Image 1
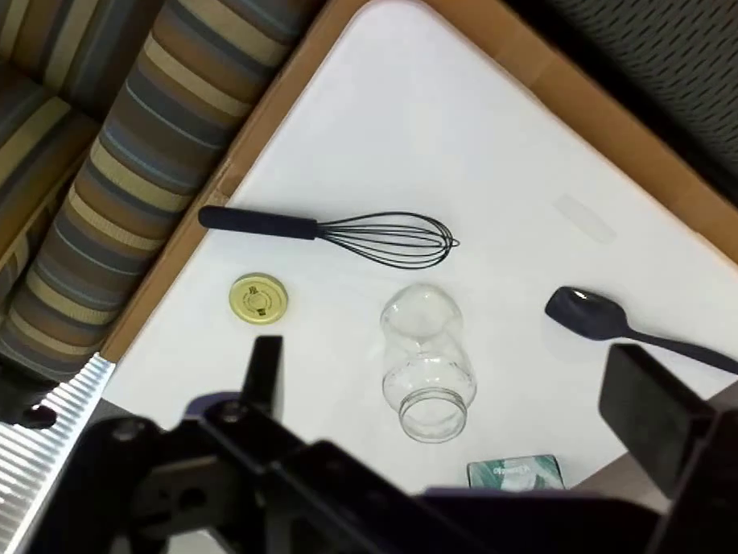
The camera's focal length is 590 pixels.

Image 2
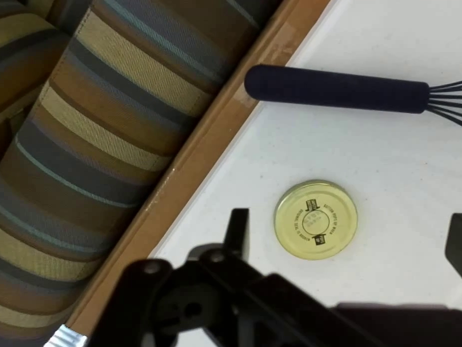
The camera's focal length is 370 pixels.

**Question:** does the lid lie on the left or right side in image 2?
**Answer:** right

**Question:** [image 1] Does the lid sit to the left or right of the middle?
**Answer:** left

